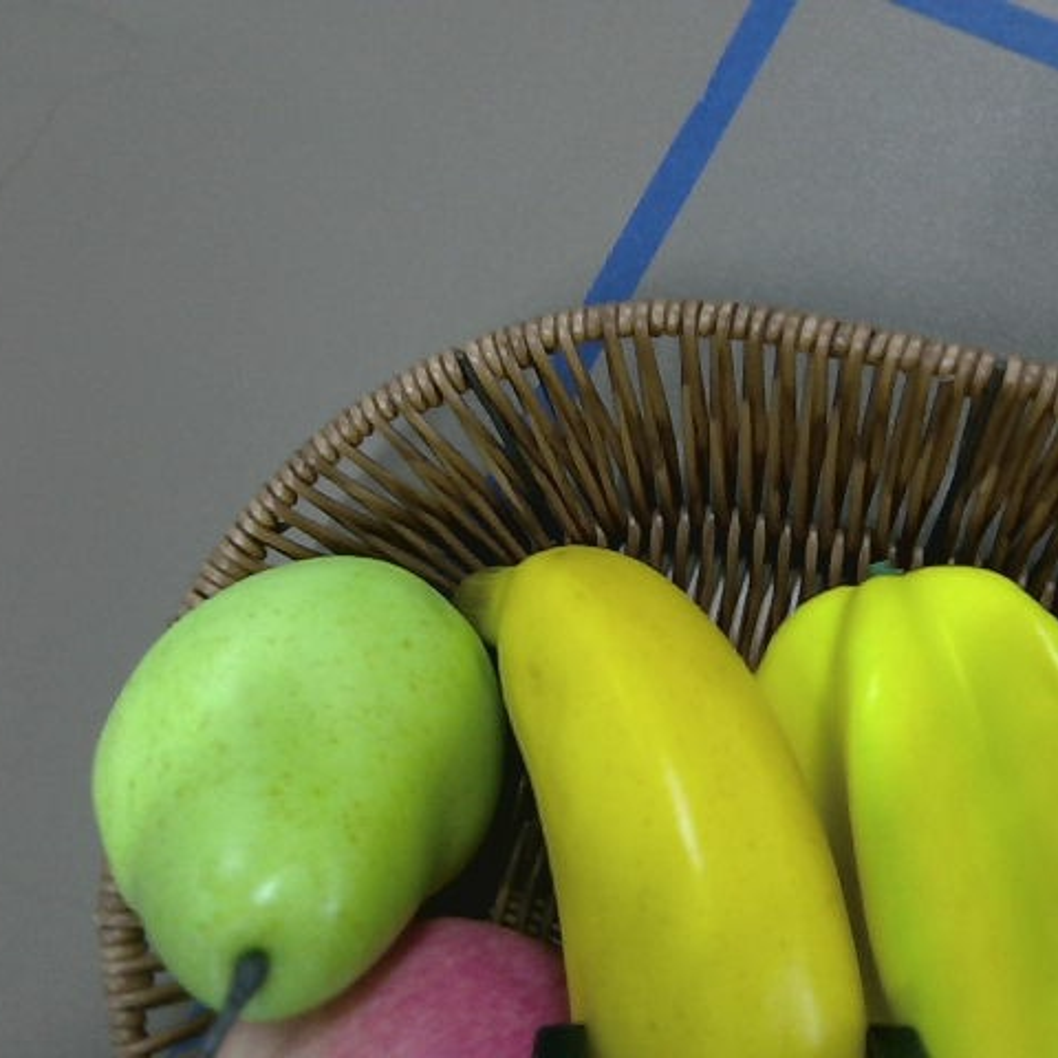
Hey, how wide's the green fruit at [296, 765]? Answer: About 7.2 cm, judging by the image.
